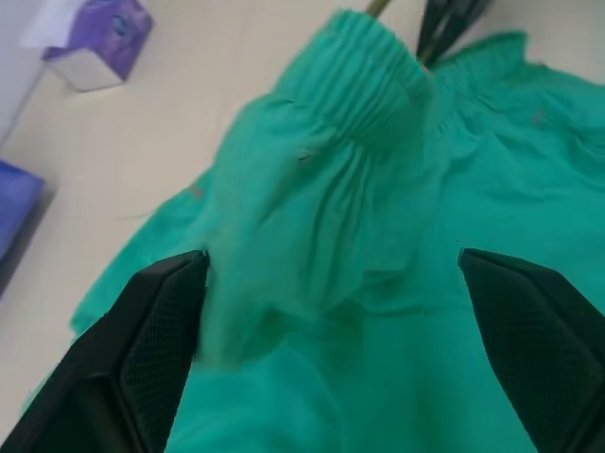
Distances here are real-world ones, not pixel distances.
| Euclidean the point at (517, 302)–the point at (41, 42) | 22.9 inches |
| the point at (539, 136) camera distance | 8.6 inches |
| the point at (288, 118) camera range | 4.0 inches |
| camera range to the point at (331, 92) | 3.9 inches |
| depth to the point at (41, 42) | 17.9 inches |
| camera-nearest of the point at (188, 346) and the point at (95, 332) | the point at (95, 332) |
